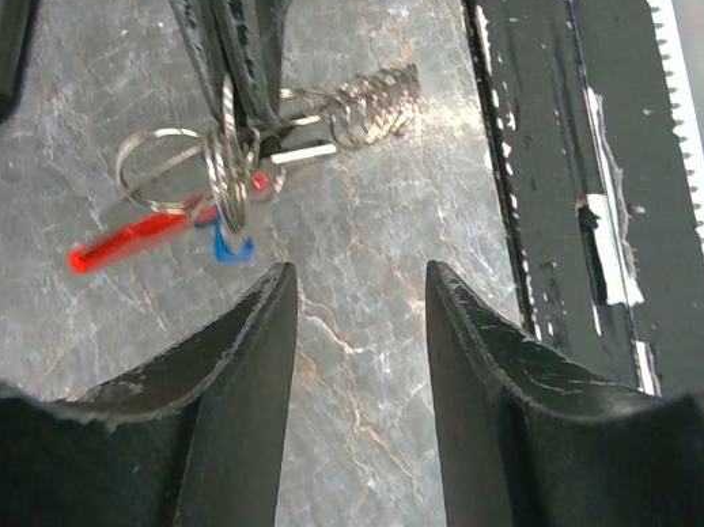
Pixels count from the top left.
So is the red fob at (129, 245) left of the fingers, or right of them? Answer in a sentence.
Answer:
With the gripper as reference, the red fob at (129, 245) sits to the left.
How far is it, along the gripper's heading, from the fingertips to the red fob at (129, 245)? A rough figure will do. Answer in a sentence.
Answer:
The forward offset of the red fob at (129, 245) from the gripper's fingertips along the approach axis is 13 cm.
